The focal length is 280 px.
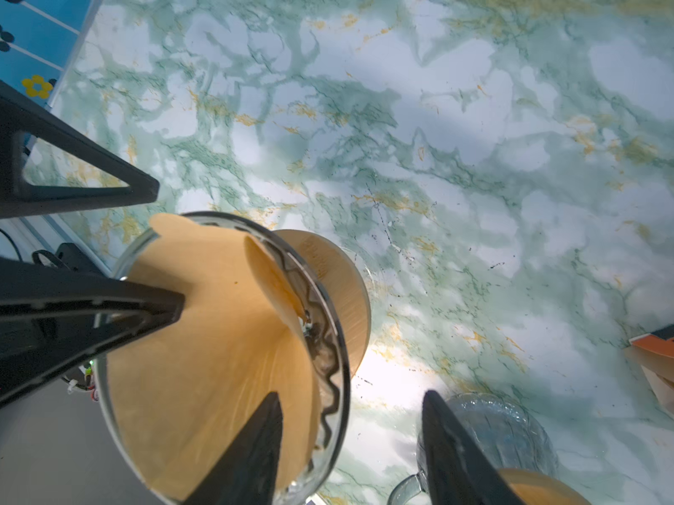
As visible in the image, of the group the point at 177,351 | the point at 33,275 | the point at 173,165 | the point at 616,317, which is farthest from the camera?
the point at 173,165

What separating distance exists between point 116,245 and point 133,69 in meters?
0.206

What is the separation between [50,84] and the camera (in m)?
0.450

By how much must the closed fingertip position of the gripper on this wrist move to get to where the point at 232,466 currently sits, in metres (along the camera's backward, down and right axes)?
(0.028, -0.002, -0.028)

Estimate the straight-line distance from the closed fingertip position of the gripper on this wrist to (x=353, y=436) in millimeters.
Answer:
228

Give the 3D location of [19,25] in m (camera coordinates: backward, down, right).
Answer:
(-0.393, -0.283, -0.421)

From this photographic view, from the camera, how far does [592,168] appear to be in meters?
0.221

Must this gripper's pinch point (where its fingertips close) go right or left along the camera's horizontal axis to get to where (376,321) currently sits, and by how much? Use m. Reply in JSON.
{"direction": "right", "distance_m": 0.036}

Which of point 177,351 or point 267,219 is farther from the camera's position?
point 267,219

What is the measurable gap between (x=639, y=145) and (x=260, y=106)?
346 millimetres

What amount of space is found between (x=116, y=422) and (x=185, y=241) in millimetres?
77

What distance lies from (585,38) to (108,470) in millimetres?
670

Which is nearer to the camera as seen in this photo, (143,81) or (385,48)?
(385,48)

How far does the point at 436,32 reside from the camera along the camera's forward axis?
0.832ft

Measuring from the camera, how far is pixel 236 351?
0.504ft

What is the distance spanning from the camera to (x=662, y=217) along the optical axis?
0.208m

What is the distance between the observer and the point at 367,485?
0.283 meters

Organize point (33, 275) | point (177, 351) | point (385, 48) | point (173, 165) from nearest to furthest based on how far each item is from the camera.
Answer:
point (33, 275) < point (177, 351) < point (385, 48) < point (173, 165)

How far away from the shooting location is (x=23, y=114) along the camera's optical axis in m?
0.143

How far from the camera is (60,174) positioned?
395 millimetres

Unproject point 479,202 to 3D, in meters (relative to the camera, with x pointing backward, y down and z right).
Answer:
(-0.247, -0.042, 0.129)

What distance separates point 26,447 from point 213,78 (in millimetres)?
526

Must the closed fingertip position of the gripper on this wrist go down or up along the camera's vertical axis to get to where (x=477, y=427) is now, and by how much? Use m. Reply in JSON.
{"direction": "down", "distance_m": 0.078}

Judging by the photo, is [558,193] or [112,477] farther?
[112,477]

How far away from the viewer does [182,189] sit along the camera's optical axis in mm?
340

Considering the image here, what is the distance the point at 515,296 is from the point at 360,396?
0.559 ft

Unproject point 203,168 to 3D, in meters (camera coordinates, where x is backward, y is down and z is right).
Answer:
(-0.331, -0.091, -0.152)
